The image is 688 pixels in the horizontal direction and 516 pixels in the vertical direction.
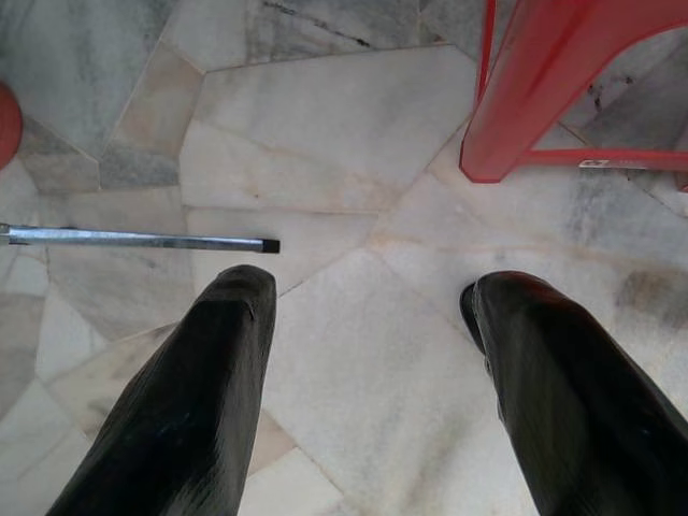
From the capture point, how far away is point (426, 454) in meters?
0.667

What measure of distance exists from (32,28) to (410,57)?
29.25 inches

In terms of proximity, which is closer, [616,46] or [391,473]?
[616,46]

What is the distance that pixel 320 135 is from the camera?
2.300 ft

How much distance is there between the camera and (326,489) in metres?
0.704

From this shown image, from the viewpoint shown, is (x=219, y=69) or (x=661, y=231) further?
(x=219, y=69)

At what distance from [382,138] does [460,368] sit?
36.8 centimetres

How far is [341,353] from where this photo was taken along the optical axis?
69.5 centimetres

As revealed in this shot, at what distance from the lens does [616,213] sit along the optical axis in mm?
613

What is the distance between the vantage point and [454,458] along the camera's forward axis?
25.90 inches

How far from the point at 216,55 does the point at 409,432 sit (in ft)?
2.274

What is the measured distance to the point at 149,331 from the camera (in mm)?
777

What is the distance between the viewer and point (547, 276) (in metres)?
0.631

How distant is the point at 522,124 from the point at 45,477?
40.76 inches

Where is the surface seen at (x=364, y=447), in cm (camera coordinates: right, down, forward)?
(2.4, 29.9, 68.8)

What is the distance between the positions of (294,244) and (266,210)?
75 mm

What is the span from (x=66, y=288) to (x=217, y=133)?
41.8 centimetres

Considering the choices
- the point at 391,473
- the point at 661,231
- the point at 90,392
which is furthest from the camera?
the point at 90,392

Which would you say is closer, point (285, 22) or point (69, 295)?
point (285, 22)

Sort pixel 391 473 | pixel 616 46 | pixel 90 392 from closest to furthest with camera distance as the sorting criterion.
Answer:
pixel 616 46
pixel 391 473
pixel 90 392

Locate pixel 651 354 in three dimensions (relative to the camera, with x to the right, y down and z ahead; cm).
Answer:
(41.9, 13.4, 60.6)

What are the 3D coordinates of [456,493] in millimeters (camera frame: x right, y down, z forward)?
(161, 357, 659)

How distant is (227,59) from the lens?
29.08 inches
